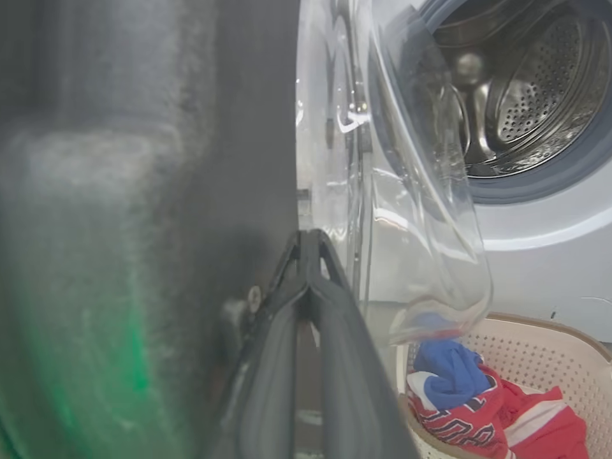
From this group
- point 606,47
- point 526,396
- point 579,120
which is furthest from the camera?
point 526,396

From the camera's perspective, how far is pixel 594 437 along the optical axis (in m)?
0.422

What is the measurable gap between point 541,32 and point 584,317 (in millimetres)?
499

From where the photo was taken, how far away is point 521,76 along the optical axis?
16.74 inches

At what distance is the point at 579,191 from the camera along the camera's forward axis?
0.458m

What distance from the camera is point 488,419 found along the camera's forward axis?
40.2 centimetres

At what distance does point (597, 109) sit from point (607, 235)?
0.194 metres

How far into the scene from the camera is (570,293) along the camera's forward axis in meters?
0.536

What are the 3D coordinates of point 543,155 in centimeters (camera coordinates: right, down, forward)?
(37.2, -11.7, 47.3)

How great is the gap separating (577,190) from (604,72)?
6.60 inches

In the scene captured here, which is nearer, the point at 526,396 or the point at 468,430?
the point at 468,430

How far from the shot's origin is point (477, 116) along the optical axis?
1.552 ft

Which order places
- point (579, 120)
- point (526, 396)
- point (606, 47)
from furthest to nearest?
point (526, 396) → point (579, 120) → point (606, 47)

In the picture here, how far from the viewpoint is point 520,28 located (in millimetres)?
386

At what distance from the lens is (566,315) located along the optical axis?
22.21 inches

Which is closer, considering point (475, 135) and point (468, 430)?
point (468, 430)

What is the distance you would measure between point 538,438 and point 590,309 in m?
0.257

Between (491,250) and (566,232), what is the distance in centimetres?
11.6

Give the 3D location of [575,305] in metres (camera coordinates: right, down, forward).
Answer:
(0.487, 0.138, 0.546)

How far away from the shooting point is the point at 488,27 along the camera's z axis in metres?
0.393

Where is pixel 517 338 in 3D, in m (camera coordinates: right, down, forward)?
(0.357, 0.184, 0.519)

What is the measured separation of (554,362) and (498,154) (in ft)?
1.169

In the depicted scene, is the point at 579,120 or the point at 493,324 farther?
the point at 493,324
